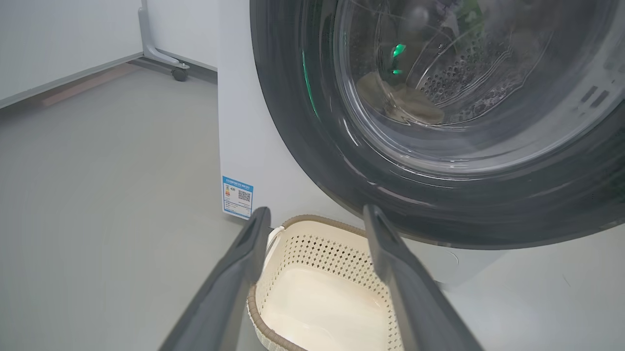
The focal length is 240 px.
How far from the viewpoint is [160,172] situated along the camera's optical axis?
0.55 m

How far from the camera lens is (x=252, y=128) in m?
0.34

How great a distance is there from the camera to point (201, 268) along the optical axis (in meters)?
0.42

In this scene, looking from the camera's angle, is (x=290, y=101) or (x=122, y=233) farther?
(x=122, y=233)

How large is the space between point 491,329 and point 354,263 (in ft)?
1.18

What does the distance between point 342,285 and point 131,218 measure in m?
0.42

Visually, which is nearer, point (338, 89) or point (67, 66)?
point (338, 89)

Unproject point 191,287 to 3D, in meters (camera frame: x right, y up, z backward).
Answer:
(-0.201, -0.195, -0.395)

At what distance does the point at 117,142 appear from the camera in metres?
0.57

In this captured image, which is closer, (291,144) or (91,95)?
(291,144)

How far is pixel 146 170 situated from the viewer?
0.54m

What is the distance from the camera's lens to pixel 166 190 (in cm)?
51.8

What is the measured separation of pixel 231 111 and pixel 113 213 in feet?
1.10

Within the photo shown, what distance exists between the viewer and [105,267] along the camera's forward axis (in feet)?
1.24

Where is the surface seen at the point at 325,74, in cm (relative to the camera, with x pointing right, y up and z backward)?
(1.5, 10.7, -26.7)

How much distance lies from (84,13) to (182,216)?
612 mm

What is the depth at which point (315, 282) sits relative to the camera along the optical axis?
0.45 meters
